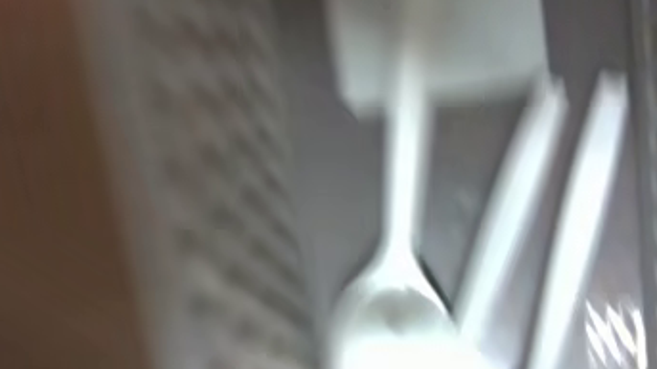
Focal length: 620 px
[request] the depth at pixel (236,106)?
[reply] Close to 19.3 cm.
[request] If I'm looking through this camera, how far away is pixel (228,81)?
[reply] Depth: 19.3 cm.
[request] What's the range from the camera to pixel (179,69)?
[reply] The depth is 19.4 cm.
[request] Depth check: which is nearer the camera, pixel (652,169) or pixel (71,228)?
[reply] Pixel (652,169) is the nearer one.
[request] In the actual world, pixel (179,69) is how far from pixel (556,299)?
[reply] 13.6 cm
